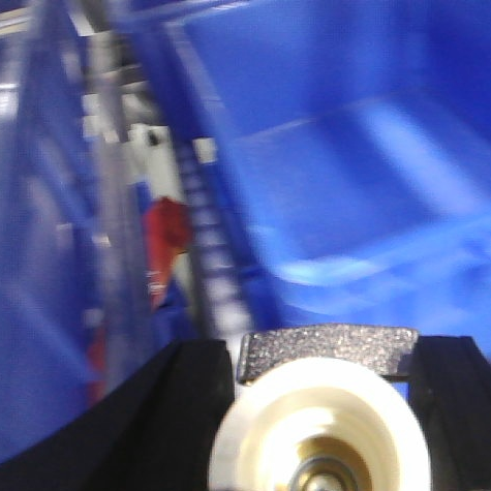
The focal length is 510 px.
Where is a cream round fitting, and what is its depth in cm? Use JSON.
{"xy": [319, 439], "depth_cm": 10.2}
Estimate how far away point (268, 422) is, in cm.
9.6
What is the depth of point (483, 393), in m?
0.09
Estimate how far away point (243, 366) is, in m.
0.12
